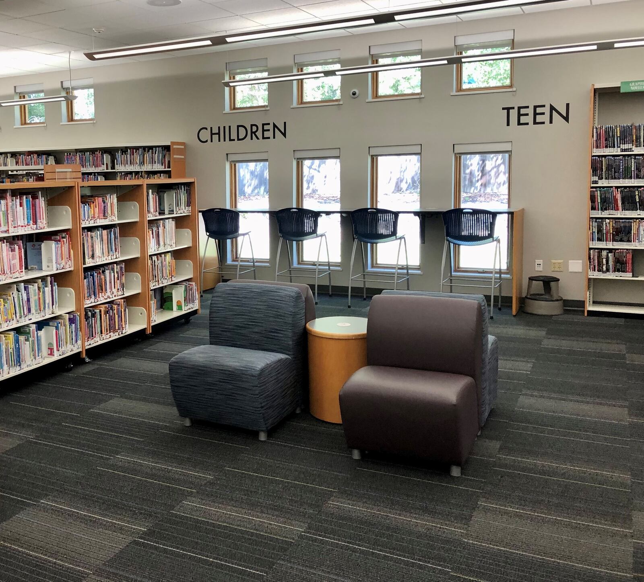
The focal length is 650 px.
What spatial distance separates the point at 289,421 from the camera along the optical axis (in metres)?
3.79

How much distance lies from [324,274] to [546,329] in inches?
113

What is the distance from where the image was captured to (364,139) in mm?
7711

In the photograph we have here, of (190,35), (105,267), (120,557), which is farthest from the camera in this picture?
(190,35)

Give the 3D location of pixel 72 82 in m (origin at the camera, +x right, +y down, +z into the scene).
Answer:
(-3.76, -3.14, 9.80)

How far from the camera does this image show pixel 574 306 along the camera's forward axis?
22.8ft

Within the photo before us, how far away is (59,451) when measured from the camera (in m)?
3.37

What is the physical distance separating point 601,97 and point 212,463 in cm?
557

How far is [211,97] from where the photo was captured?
858 centimetres

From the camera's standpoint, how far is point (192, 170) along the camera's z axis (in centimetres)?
884

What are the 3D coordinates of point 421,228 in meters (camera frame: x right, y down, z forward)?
(1.15, -0.72, 7.48)

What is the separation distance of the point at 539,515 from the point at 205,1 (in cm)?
543

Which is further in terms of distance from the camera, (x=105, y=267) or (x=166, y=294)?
(x=166, y=294)

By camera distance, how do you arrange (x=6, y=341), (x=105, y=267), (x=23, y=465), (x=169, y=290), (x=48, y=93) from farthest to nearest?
(x=48, y=93)
(x=169, y=290)
(x=105, y=267)
(x=6, y=341)
(x=23, y=465)

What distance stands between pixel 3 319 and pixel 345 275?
14.7ft

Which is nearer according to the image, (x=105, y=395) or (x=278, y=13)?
(x=105, y=395)

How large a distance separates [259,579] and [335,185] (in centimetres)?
626

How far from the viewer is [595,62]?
656 centimetres

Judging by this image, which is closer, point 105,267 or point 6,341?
point 6,341

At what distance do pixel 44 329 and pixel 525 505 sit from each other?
3.44 metres

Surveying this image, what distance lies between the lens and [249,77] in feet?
28.3

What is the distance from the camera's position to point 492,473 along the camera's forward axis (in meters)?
3.08

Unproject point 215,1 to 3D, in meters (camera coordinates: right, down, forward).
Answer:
(-1.01, -2.75, 6.15)
